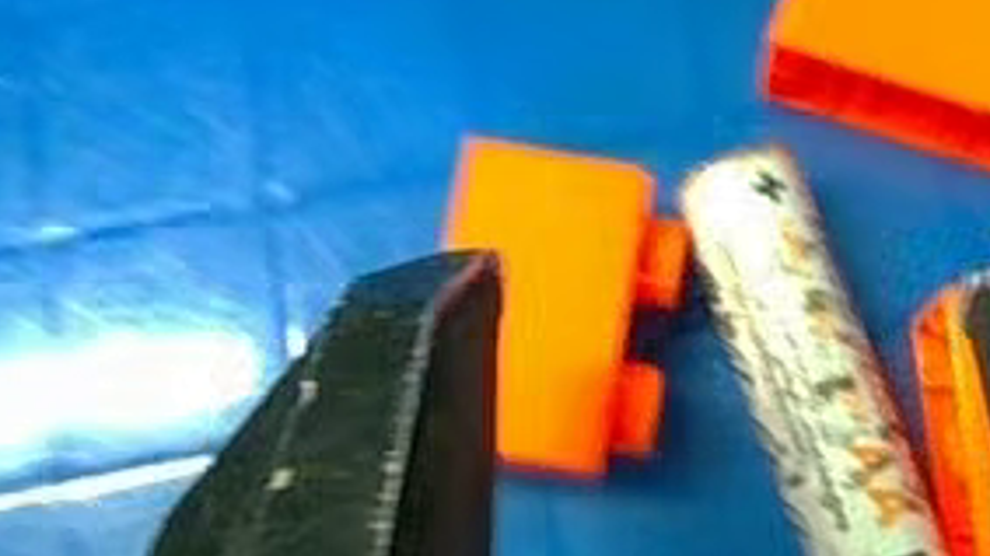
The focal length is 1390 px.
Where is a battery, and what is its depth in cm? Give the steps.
Location: (823, 414)
Opposite edges: (750, 402), (875, 357)
Size in the image = √((875 − 750)² + (402 − 357)²) = 133 px
Real size ≈ 1.3 cm
Distance from the camera = focal length × real size / size in the image = 1390 × 1.3 / 133 = 13.6 cm
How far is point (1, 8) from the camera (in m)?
0.15
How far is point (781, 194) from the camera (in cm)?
13.7
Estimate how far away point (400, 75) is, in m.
0.15
